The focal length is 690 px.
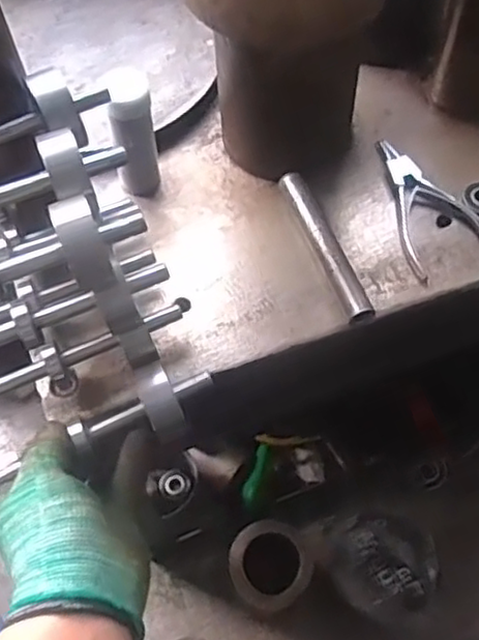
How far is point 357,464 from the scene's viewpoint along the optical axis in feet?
2.917

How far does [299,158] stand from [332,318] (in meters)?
0.139

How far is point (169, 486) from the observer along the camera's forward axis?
2.924ft

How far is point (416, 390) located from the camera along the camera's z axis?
0.876 m

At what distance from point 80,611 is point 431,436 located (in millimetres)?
618

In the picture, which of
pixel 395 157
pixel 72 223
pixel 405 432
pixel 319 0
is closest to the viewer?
pixel 72 223

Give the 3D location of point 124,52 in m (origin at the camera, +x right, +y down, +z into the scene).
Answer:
(-0.107, -0.251, 0.646)

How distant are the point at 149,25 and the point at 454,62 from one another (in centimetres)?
28.9

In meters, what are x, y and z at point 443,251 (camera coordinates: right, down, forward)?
(0.163, -0.055, 0.543)

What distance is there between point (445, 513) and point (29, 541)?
0.641m

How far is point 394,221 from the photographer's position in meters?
0.558

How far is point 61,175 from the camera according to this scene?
0.401 m

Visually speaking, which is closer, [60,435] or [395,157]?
[60,435]

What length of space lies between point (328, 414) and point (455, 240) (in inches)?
15.76

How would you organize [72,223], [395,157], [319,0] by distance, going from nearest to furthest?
[72,223] → [319,0] → [395,157]

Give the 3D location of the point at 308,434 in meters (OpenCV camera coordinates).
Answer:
(0.091, 0.147, 0.897)

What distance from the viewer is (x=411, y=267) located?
53.8 centimetres

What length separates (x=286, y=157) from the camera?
0.559 m

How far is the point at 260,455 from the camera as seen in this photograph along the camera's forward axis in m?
0.867

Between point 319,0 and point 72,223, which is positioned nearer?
point 72,223

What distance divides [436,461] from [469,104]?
0.463 meters

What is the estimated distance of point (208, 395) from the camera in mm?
888
